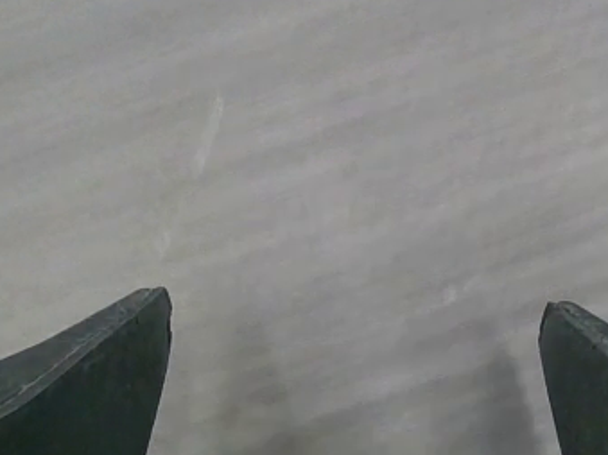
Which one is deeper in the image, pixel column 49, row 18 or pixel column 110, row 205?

pixel column 49, row 18

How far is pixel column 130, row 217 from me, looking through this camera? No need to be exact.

about 232 mm

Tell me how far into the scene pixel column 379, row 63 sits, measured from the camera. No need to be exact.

about 242 mm

